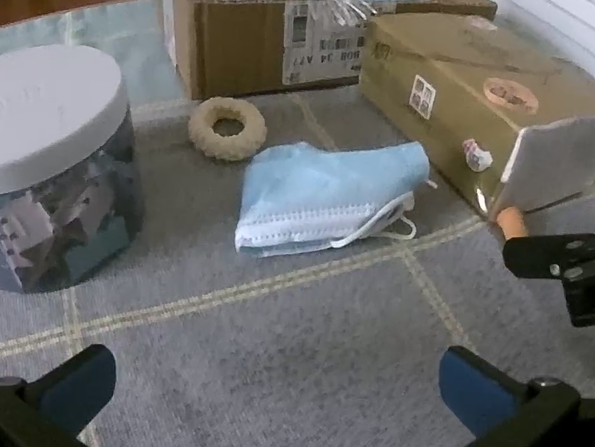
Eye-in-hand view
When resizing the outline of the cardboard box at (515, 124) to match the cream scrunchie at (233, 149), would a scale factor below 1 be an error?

No

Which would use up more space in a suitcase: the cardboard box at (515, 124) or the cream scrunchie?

The cardboard box

